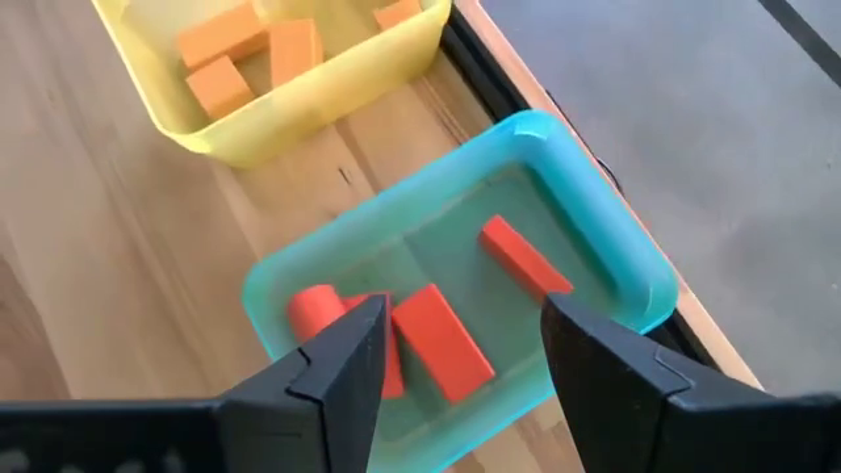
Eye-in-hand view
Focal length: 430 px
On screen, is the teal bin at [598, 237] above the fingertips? Yes.
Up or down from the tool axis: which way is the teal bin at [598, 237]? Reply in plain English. For pointing at the teal bin at [598, 237], the required vertical shift in the end effector's frame is down.
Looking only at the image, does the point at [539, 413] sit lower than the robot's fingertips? Yes.
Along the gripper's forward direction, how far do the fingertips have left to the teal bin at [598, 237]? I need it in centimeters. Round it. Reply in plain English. The axial distance from the jaws to the teal bin at [598, 237] is 14 centimeters.
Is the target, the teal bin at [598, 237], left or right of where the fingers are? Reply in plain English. Aligning the TCP with the teal bin at [598, 237] requires a shift to the right.
